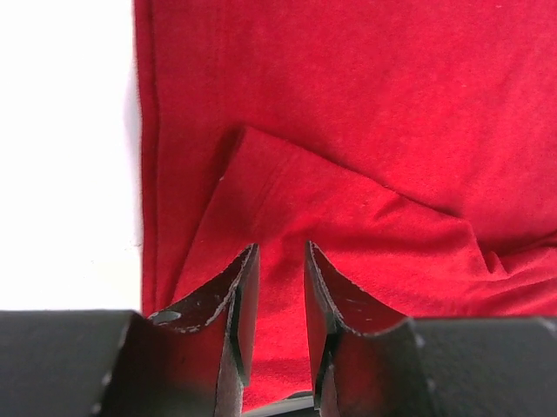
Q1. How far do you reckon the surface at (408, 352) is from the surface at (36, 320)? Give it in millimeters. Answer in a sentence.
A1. As the crow flies, the surface at (408, 352) to the surface at (36, 320) is 38 mm.

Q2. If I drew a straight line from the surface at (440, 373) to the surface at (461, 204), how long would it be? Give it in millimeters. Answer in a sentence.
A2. Between the surface at (440, 373) and the surface at (461, 204), the distance is 203 mm.

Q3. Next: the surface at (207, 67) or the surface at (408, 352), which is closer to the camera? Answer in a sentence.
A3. Looking at the surface at (207, 67) and the surface at (408, 352), the camera sits closer to the surface at (408, 352).

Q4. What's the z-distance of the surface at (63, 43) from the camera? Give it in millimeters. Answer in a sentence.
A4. Along the camera's viewing axis, the surface at (63, 43) is 103 mm out.

